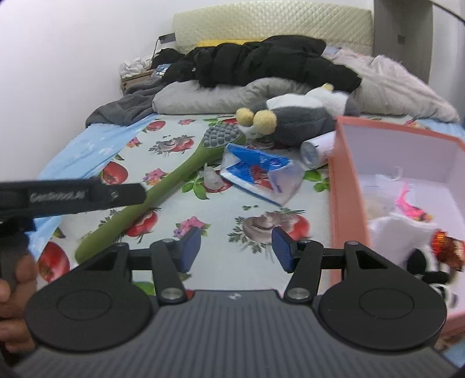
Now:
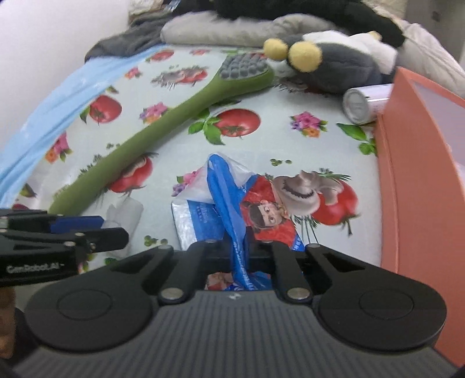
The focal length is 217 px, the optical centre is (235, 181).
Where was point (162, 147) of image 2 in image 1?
[163, 204]
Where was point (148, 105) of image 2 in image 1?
[149, 170]
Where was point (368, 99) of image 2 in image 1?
[317, 147]
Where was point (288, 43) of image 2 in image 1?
[254, 110]
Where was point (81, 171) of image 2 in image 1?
[101, 221]
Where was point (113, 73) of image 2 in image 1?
[116, 141]
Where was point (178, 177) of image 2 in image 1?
[177, 224]
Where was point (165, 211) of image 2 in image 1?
hidden
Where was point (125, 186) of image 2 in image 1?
[138, 232]
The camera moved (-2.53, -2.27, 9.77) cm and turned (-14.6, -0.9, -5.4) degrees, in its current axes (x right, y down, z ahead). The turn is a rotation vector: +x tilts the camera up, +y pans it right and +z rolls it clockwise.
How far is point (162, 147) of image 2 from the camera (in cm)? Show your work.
Same point in image 1: (163, 204)
Lens distortion: small
With the camera's turn undone = (163, 204) rotated by (14.6, 0.9, 5.4) degrees = (167, 142)
Disparity in x = 167 - 162 = 5 px, too small to triangulate
Depth ≈ 28.8 cm
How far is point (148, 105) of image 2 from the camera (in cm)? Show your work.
Same point in image 1: (149, 170)
Lens distortion: too large to triangulate
Depth ≈ 35.4 cm
